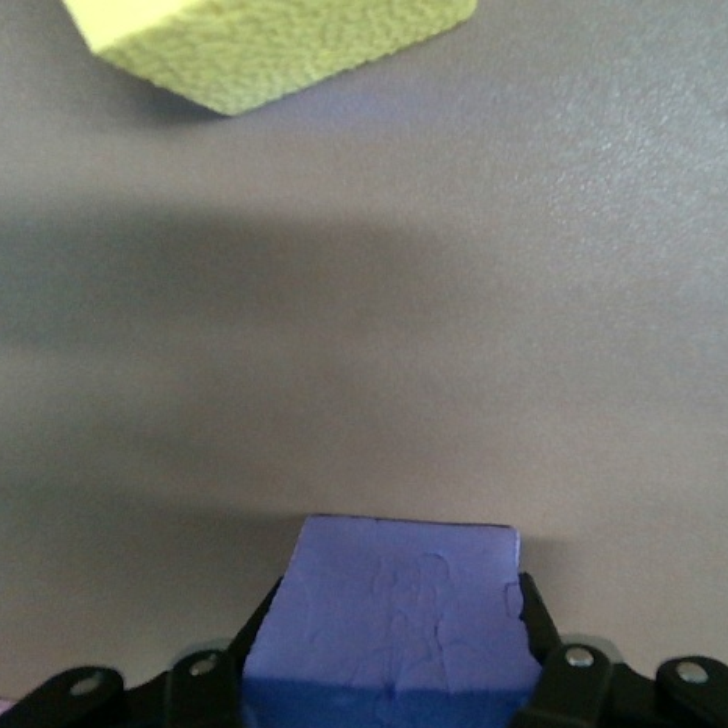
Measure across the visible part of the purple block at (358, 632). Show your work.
True span ≈ 5.2 cm
Edge pixels: (260, 632), (525, 632)
Span in pixels = 525 - 260 = 265 px
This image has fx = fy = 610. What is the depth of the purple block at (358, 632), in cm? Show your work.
Distance = focal length · true span / span in pixels = 610 · 5.2 / 265 = 12.0 cm
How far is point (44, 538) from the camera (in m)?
0.165
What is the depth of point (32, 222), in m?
0.143
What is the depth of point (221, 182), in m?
0.140
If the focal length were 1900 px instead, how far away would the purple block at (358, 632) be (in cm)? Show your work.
Distance = focal length · true span / span in pixels = 1900 · 5.2 / 265 = 37.3 cm
